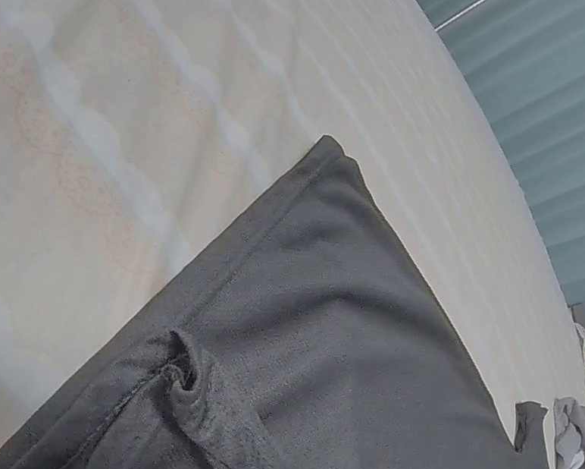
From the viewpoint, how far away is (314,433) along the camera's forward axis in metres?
0.165

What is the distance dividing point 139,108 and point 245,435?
148 mm

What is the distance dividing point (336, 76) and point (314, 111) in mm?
83

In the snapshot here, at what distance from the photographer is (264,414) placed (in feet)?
0.494

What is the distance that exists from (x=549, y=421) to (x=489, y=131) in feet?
2.743

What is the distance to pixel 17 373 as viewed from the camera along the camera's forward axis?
0.095 m

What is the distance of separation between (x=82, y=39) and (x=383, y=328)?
22.0cm

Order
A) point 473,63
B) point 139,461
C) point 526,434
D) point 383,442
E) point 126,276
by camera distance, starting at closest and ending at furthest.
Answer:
1. point 139,461
2. point 126,276
3. point 383,442
4. point 526,434
5. point 473,63

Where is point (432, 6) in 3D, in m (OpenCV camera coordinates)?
(0.520, -0.849, 1.358)

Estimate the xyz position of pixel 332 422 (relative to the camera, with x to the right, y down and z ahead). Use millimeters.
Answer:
(21, 89, 175)

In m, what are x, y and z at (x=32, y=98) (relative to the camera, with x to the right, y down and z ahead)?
(-0.097, -0.056, 0.131)

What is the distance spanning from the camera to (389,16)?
0.680 meters

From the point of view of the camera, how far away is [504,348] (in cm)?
44.7

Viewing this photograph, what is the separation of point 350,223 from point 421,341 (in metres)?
0.097

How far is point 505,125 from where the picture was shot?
4.736 feet

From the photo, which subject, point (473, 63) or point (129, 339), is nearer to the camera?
point (129, 339)

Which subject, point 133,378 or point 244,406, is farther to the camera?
point 244,406

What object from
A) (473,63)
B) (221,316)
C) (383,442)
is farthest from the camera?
(473,63)

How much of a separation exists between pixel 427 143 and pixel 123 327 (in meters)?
0.451

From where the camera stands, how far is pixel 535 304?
28.56 inches

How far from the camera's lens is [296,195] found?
0.221 metres

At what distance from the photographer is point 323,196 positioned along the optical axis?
9.27 inches

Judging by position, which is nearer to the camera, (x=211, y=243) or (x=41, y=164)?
(x=41, y=164)
